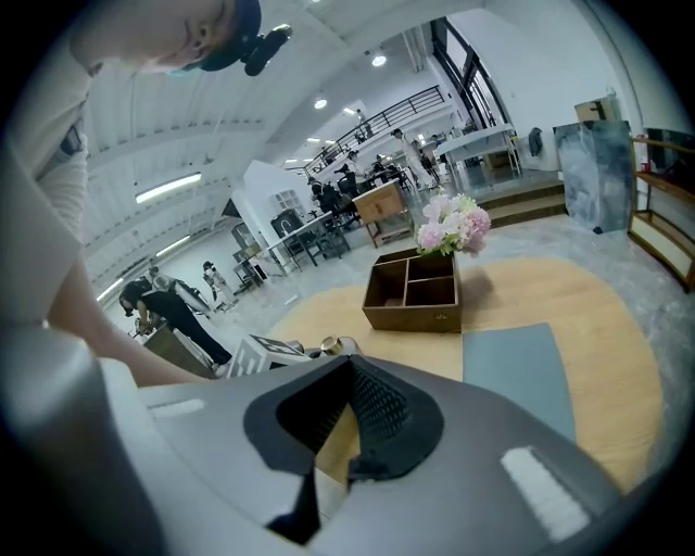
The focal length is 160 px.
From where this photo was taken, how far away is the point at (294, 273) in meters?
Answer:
3.41
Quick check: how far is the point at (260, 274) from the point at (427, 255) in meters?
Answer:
4.19
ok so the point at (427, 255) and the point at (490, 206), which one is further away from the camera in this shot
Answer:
point at (490, 206)
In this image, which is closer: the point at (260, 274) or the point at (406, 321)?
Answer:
point at (406, 321)
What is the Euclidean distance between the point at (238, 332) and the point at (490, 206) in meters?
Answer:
3.57
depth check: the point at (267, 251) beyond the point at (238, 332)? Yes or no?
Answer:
Yes
